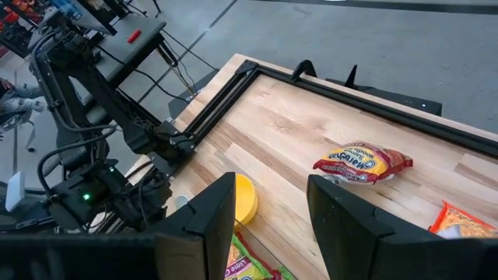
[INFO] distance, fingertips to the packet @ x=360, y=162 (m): 0.379
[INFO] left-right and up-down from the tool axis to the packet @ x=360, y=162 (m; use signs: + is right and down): 0.183, 0.134
